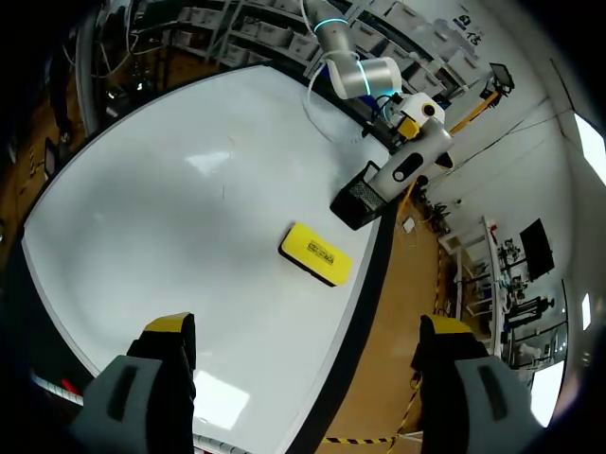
Tell me the distance from the viewpoint to the eraser seen at column 314, row 253.
(A) 158.9 centimeters (B) 50.6 centimeters (C) 28.6 centimeters (D) 89.7 centimeters
=> C
Does the surface at column 401, row 123 or the surface at column 365, row 184 sit farther from the camera?
(A) the surface at column 401, row 123 (B) the surface at column 365, row 184
=> B
i need the depth for the probe seen at column 414, row 159
(A) 11.1 centimeters (B) 23.6 centimeters (C) 16.2 centimeters (D) 7.6 centimeters
=> B
depth from camera for the surface at column 272, row 349
(A) 22.5 centimeters (B) 10.6 centimeters
=> A
Is the surface at column 317, row 178 out past 30 centimeters from the camera?
(A) No (B) Yes
=> B
Need to know how much deeper the surface at column 452, row 153 is than the surface at column 148, row 266.
(A) 165.5 centimeters (B) 572.4 centimeters (C) 378.5 centimeters (D) 250.3 centimeters
=> A
How far away does the surface at column 214, row 283 sit from the point where this was shot?
(A) 41.9 centimeters (B) 77.1 centimeters (C) 22.8 centimeters (D) 141.8 centimeters
=> C
